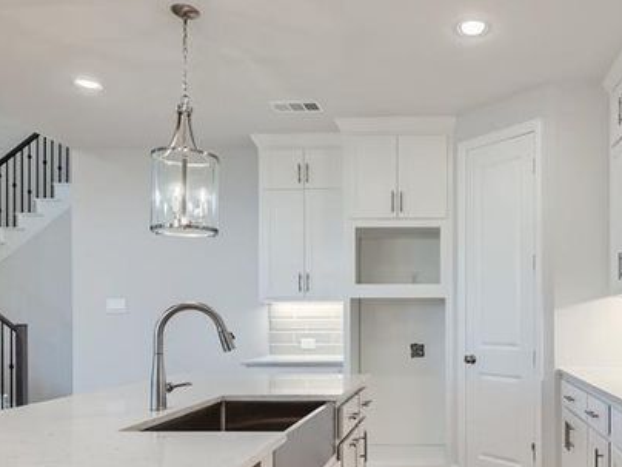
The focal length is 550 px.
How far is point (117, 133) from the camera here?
5.50 meters

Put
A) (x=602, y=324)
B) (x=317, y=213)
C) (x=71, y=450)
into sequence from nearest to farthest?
(x=71, y=450), (x=602, y=324), (x=317, y=213)

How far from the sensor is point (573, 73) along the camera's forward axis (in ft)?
11.1

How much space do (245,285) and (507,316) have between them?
9.16 ft

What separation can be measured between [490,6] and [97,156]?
4328 mm

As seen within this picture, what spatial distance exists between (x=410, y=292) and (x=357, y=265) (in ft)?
1.69

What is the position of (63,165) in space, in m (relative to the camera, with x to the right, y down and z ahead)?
(-2.70, -0.69, 7.45)

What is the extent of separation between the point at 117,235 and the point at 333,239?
2.25 meters

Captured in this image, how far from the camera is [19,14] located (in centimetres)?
343

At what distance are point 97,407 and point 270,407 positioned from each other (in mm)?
692

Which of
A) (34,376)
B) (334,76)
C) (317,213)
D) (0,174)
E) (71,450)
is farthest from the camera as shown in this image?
(0,174)

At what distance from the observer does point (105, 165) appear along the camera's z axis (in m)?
6.03

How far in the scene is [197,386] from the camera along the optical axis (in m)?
2.77

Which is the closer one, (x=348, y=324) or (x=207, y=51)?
(x=207, y=51)

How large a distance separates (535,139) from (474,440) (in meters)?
2.15

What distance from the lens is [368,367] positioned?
4.54m

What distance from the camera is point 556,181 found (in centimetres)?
344

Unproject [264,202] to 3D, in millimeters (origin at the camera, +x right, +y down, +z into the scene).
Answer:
(-333, -229, 5035)

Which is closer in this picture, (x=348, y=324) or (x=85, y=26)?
(x=85, y=26)

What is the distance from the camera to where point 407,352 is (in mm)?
4488

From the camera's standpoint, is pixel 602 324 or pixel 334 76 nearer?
pixel 602 324

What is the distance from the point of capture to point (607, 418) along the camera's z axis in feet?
7.19

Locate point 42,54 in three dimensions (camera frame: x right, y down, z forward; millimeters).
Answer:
(-1488, -1001, 3925)
